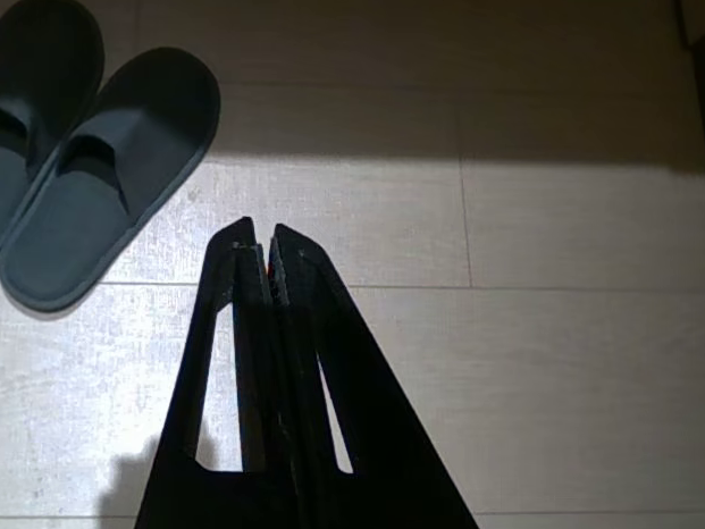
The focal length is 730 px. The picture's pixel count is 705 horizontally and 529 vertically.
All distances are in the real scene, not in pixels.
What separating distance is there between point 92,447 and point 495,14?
578 millimetres

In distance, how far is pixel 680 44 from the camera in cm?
82.8

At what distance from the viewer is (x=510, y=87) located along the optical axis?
76.6 centimetres

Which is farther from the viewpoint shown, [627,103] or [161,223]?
[627,103]

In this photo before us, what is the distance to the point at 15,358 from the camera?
1.919 ft

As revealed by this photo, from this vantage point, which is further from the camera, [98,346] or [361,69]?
[361,69]

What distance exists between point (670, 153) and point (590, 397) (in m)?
0.262

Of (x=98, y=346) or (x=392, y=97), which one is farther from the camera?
(x=392, y=97)

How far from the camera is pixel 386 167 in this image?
714 mm

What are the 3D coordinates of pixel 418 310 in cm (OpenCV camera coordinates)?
(5.6, 4.1, 68.7)

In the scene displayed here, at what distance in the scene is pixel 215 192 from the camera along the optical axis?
0.664m

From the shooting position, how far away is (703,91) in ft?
2.648

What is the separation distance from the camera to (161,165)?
0.623 metres

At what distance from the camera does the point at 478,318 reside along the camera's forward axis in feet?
2.297

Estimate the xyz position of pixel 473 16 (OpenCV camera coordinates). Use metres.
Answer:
(0.117, -0.251, 0.778)

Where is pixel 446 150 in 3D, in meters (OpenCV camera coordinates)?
(0.085, -0.109, 0.732)

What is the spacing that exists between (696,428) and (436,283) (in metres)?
0.267

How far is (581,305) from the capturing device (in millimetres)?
728

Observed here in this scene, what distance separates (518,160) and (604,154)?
0.089m

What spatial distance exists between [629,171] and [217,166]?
0.402m

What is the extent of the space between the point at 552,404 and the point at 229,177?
355 mm
